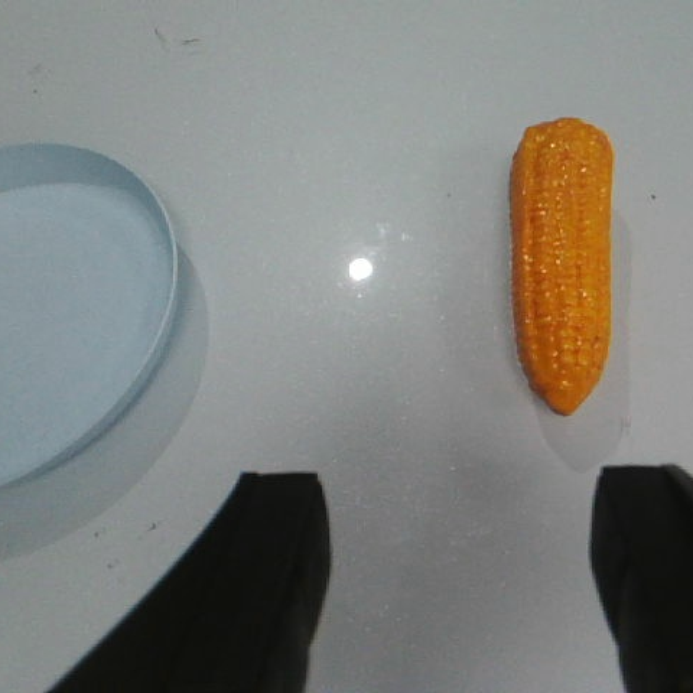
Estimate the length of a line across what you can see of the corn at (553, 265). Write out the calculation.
Real size ~ 3.9 cm
Endpoints: (513, 265), (610, 267)
Size in pixels = sqrt((610 - 513)**2 + (267 - 265)**2) = 97 px
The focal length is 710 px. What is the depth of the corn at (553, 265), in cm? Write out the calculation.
Distance = focal length * real size / size in pixels = 710 * 3.9 / 97 = 28.5 cm
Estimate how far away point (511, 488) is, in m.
0.29
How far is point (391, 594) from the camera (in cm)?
27.4
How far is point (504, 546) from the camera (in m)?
0.28
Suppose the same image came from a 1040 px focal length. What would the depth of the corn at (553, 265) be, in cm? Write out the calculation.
Distance = focal length * real size / size in pixels = 1040 * 3.9 / 97 = 41.8 cm
